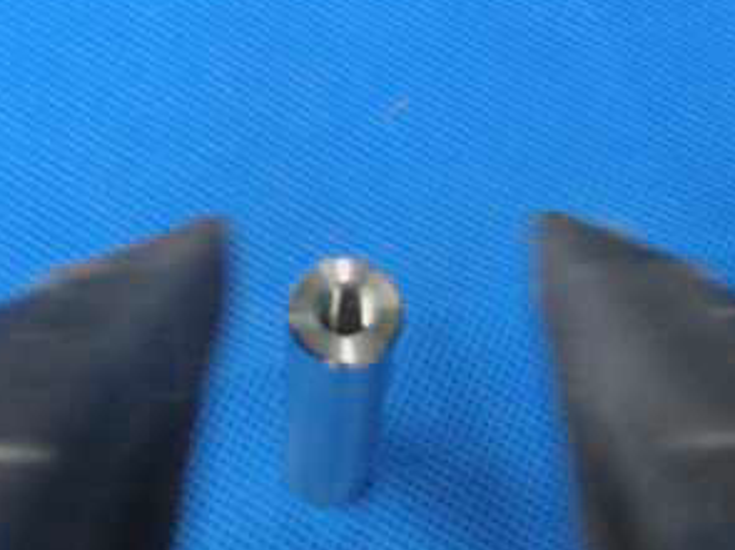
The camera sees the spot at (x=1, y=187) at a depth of 21.3 cm.
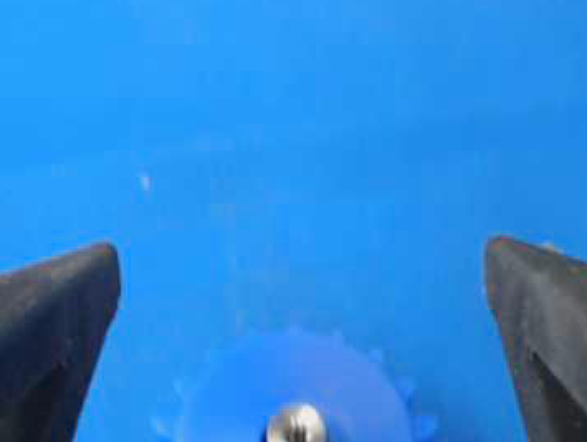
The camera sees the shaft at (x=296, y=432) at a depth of 20.4 cm.
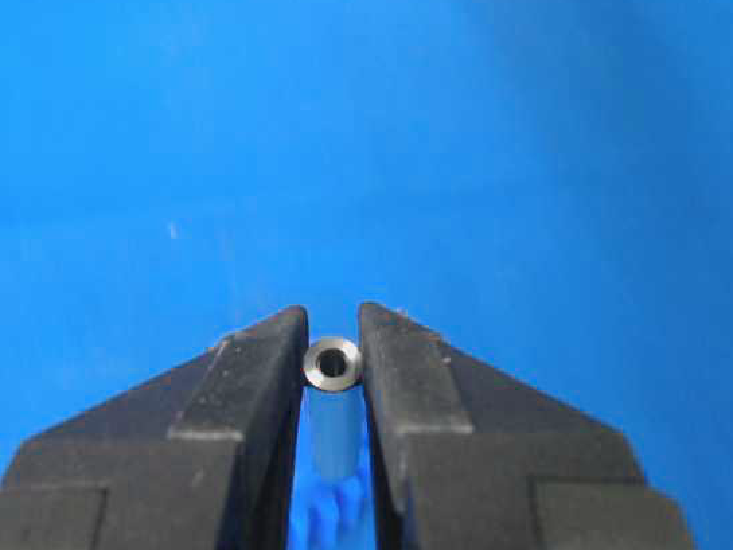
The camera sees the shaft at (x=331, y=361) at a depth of 15.6 cm.
